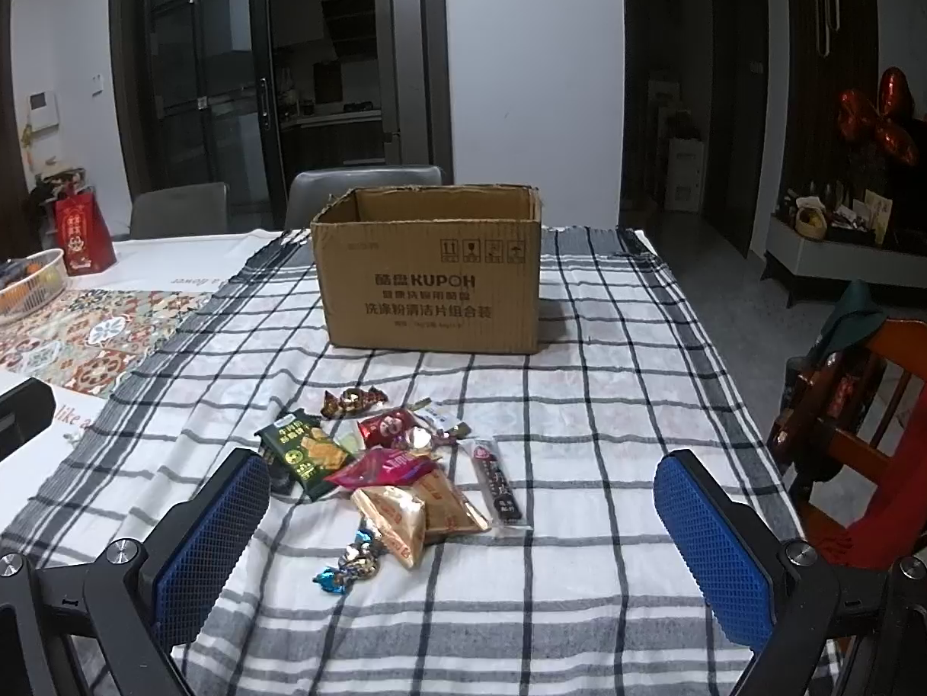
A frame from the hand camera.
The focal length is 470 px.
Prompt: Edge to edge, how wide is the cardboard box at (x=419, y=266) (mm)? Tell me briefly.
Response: The cardboard box at (x=419, y=266): about 227 mm.

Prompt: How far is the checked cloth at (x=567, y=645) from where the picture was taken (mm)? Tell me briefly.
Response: 223 mm or so.

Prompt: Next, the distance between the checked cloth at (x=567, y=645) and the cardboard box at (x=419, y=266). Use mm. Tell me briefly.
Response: About 356 mm, straight-line.

